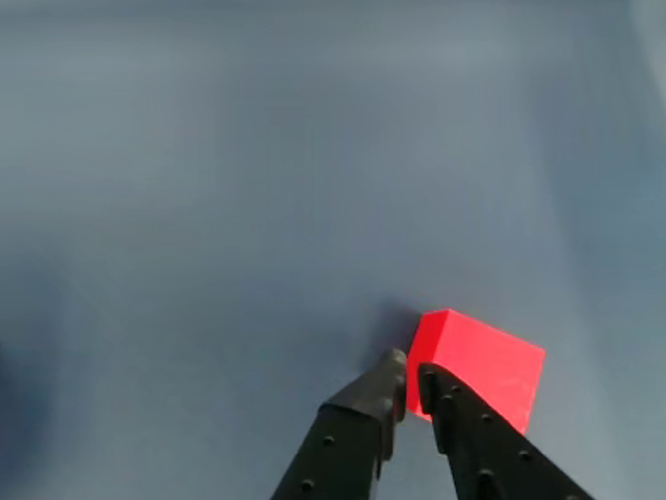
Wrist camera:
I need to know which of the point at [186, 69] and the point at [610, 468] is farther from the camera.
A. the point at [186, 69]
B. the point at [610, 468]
A. the point at [186, 69]
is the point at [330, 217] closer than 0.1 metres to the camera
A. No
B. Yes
A. No
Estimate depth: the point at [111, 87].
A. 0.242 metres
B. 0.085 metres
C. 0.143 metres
A. 0.242 metres
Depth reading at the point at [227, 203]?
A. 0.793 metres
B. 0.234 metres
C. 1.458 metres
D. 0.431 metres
B. 0.234 metres
